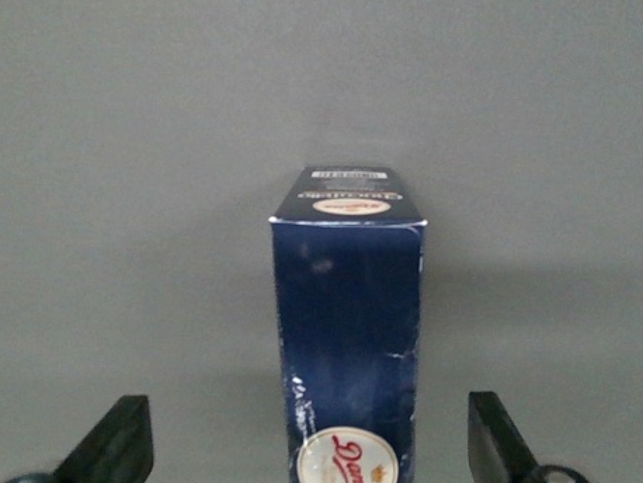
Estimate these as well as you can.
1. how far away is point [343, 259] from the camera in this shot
Somewhere near 4.5 inches.
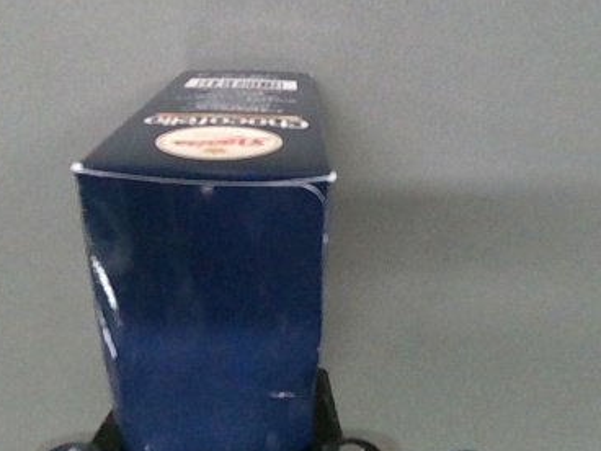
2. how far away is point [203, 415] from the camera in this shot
Somewhere near 4.4 inches.
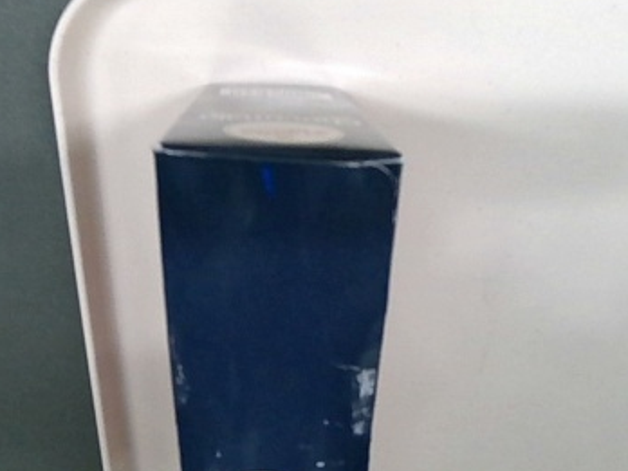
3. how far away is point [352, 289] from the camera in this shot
Somewhere near 4.7 inches.
